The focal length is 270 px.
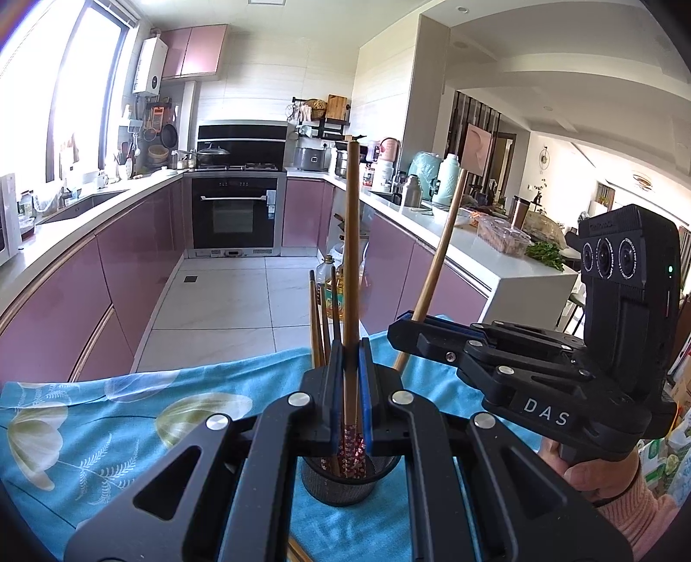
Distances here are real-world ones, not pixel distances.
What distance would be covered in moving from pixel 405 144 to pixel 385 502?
182.8 centimetres

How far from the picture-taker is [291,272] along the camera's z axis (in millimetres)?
2214

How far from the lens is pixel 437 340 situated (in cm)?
13.1

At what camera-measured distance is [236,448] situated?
0.06 m

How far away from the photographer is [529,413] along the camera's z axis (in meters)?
0.07

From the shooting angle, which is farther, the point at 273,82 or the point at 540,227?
the point at 273,82

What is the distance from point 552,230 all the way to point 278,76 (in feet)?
9.79

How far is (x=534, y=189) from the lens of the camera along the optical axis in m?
3.66

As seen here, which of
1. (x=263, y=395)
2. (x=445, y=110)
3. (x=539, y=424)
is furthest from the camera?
(x=445, y=110)

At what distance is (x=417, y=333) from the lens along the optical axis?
0.14 meters

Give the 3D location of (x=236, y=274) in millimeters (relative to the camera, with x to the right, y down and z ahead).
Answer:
(-920, -35, 2050)

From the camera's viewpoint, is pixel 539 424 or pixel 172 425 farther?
pixel 172 425

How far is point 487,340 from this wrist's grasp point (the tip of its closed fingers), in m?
0.08

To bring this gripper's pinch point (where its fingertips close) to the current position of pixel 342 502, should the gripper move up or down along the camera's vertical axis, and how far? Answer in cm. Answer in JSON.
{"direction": "down", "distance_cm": 19.1}

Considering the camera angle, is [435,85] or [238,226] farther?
[238,226]

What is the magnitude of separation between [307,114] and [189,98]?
1249 mm

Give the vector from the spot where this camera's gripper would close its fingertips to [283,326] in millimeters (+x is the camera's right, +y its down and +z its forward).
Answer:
(-402, 256, 1463)

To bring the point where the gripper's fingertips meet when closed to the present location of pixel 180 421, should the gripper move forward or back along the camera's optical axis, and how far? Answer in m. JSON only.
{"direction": "forward", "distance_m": 0.117}

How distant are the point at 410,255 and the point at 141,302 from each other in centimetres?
141.9

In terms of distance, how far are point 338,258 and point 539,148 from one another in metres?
4.31

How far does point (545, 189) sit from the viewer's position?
11.482ft

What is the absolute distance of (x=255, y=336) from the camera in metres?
1.46

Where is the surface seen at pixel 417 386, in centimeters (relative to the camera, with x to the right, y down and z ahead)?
(10.6, 16.4, 37.4)

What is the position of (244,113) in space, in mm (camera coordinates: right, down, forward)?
(-1044, -1665, 2145)

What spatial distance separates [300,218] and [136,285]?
5.049 ft

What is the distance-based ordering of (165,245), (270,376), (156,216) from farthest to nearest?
(165,245) → (156,216) → (270,376)

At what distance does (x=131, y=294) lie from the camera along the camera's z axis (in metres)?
1.00
